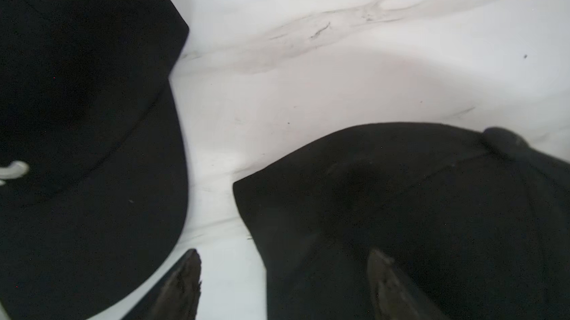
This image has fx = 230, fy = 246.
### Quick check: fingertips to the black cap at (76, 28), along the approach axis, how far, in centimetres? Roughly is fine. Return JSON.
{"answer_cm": 7}

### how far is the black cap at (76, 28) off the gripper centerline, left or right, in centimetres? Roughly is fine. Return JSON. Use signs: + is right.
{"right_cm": -11}

